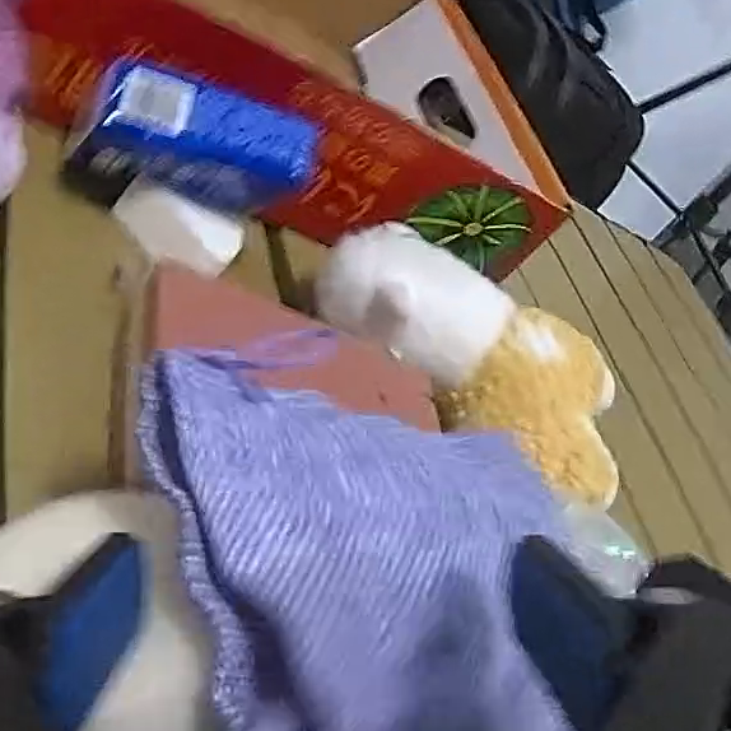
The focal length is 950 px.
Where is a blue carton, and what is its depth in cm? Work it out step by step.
Position in the image: (199, 136)
Edges: (81, 118), (306, 185)
Apparent size = √((306 - 81)² + (185 - 118)²) = 235 px
Physical size ≈ 7.7 cm
Depth = focal length × physical size / apparent size = 950 × 7.7 / 235 = 31.1 cm
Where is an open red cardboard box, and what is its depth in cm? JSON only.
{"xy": [209, 33], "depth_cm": 31.4}
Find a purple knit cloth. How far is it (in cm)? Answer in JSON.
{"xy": [350, 557], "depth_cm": 15.3}
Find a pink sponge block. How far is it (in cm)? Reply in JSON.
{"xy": [261, 326], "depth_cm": 27.4}
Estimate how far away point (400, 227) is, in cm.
36.0
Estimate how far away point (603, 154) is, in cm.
92.3
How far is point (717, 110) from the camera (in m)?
1.408
